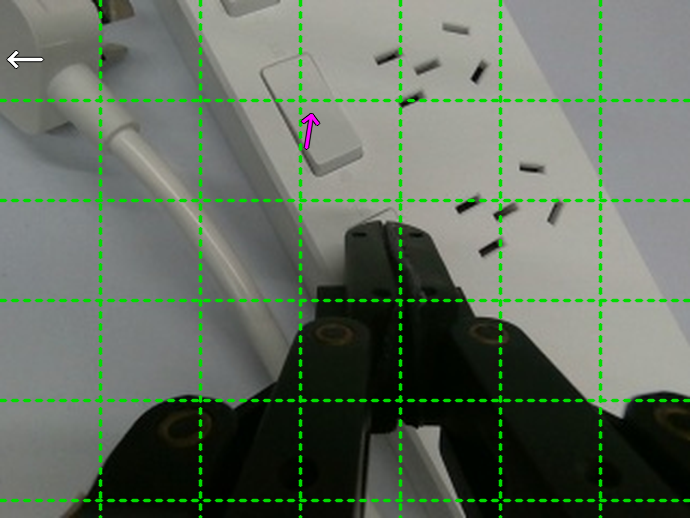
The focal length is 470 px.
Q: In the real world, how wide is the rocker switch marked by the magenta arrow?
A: 0.013 m.
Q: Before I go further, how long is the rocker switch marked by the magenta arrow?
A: 0.030 m.
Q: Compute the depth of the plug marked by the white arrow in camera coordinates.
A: 0.099 m.
